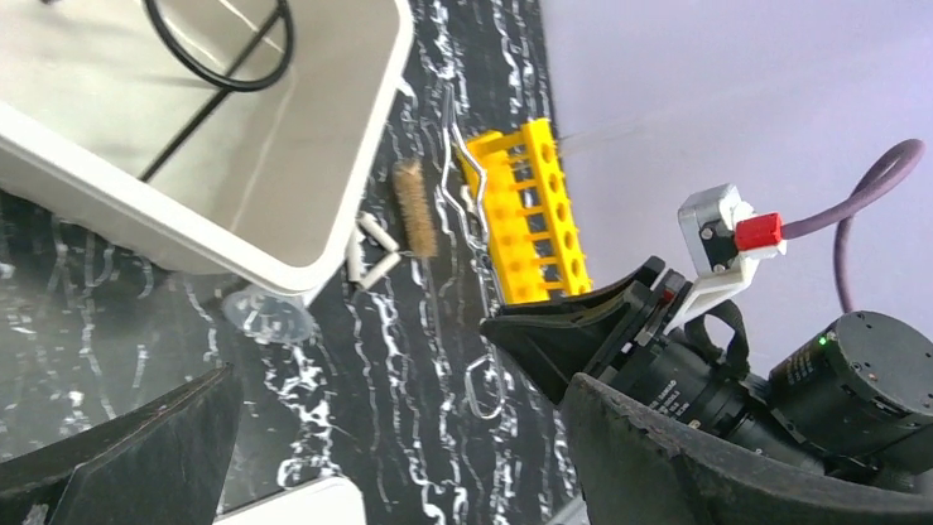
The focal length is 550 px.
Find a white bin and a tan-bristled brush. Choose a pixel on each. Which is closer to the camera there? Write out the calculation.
White bin: at (43, 91), depth ≈ 31.7 cm
Tan-bristled brush: at (422, 239), depth ≈ 52.9 cm
Compare the depths: 31.7 < 52.9
Answer: white bin
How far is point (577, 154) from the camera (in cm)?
80.2
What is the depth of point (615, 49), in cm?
74.3
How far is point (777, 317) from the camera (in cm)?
67.3
